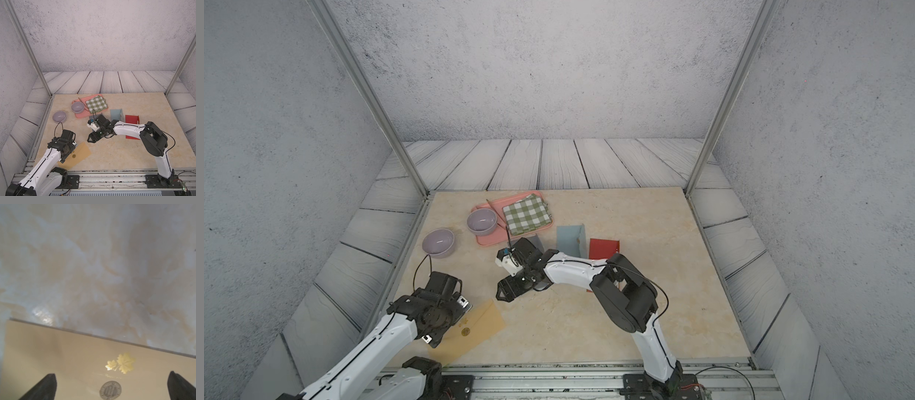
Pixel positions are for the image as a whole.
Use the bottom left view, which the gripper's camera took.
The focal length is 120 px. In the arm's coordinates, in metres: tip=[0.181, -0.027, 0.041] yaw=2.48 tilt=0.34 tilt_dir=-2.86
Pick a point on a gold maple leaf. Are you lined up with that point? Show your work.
Gold maple leaf: at (121, 362)
Spot straight below the gripper: (103, 355)
Gap right in the image ~ 0.019 m
Gap up in the image ~ -0.010 m
Image right, in the arm's axes = (cos(yaw), sin(yaw)) = (cos(2.48), sin(2.48)) = (-0.789, 0.614)
Image up, in the arm's axes = (-sin(yaw), cos(yaw)) = (-0.614, -0.789)
Move = gap right * image right + gap up * image up = 0.019 * (-0.789, 0.614) + (-0.010) * (-0.614, -0.789) = (-0.009, 0.020) m
Target = tip + move = (0.181, -0.027) + (-0.009, 0.020) = (0.172, -0.007) m
Length of the move = sqrt((-0.009)**2 + 0.020**2) = 0.022 m
Lined up (within 0.02 m)? 0.022 >= 0.02, so no
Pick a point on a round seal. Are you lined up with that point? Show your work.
Round seal: at (110, 390)
Spot straight below the gripper: (103, 355)
Gap right in the image ~ 0.008 m
Gap up in the image ~ -0.042 m
Image right, in the arm's axes = (cos(yaw), sin(yaw)) = (cos(2.48), sin(2.48)) = (-0.789, 0.614)
Image up, in the arm's axes = (-sin(yaw), cos(yaw)) = (-0.614, -0.789)
Move = gap right * image right + gap up * image up = 0.008 * (-0.789, 0.614) + (-0.042) * (-0.614, -0.789) = (0.019, 0.038) m
Target = tip + move = (0.181, -0.027) + (0.019, 0.038) = (0.200, 0.011) m
Length of the move = sqrt(0.019**2 + 0.038**2) = 0.042 m
Lined up (within 0.02 m)? 0.042 >= 0.02, so no
